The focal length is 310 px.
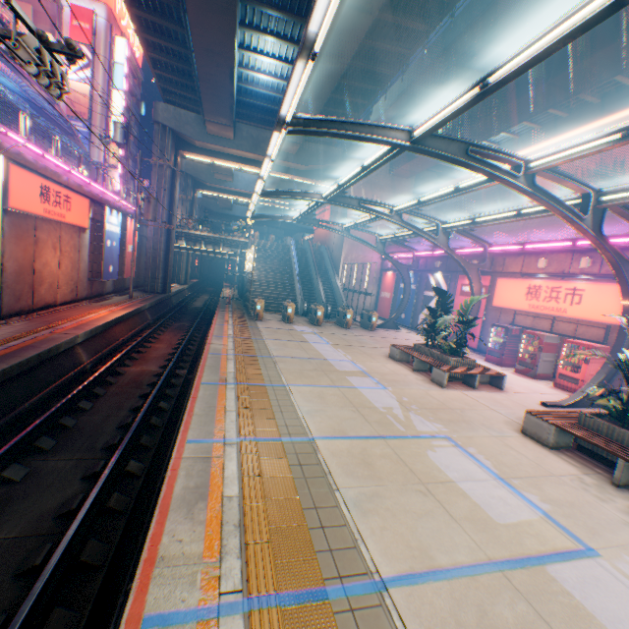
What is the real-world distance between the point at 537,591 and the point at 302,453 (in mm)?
3566

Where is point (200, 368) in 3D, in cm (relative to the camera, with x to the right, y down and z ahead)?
(-351, 166, 972)

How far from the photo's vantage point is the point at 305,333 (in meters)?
17.7

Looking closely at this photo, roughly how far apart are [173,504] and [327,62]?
1922 cm

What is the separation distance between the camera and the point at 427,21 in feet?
48.4

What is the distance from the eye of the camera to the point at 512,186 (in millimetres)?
8766

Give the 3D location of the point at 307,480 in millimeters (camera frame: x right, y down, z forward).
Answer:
(-118, 2645, 5023)

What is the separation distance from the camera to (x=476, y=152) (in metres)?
8.27

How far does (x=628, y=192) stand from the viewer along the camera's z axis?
346 inches

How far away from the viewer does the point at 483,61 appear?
54.7ft

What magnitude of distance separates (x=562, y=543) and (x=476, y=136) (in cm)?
2357

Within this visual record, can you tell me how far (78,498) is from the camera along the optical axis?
5406 millimetres

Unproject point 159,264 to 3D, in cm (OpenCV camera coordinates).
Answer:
(-1347, -432, 2738)

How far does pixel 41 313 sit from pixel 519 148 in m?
30.6

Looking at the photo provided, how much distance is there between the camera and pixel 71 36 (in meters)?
40.2

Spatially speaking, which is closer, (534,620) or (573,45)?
(534,620)

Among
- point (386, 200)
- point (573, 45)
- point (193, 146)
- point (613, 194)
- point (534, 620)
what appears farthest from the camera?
point (386, 200)

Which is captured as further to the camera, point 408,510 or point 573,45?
point 573,45

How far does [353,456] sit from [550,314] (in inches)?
527

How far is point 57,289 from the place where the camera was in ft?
49.7

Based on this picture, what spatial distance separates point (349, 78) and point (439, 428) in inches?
821

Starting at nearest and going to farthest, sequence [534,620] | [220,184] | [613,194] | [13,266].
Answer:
[534,620], [613,194], [13,266], [220,184]

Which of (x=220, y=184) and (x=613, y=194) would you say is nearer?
(x=613, y=194)
